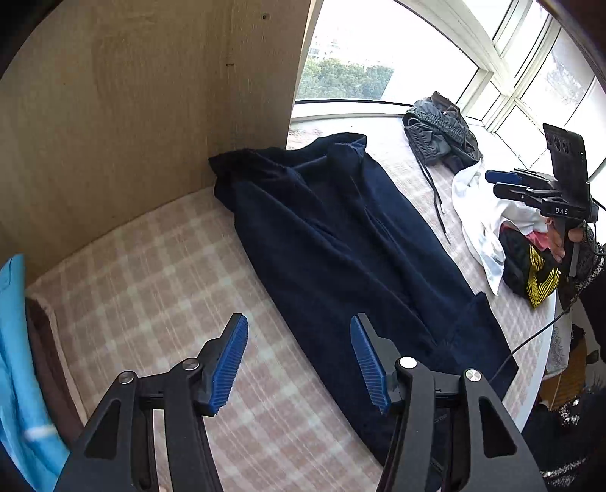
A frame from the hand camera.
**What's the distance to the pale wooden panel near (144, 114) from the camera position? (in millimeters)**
137 millimeters, roughly.

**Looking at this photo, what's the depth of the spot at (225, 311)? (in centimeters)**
Depth: 21 centimeters.

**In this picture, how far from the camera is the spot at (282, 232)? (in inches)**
I'd say 9 inches.

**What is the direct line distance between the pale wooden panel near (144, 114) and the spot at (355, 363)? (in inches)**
~12 inches

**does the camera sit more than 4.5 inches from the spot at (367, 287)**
yes

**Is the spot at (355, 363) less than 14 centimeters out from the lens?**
no

